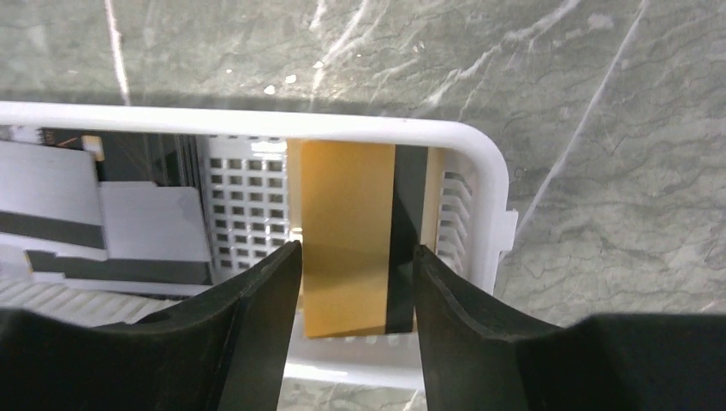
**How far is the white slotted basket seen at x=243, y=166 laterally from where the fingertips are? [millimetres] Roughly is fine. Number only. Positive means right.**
-53

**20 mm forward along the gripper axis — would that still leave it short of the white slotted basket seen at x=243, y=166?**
Yes.

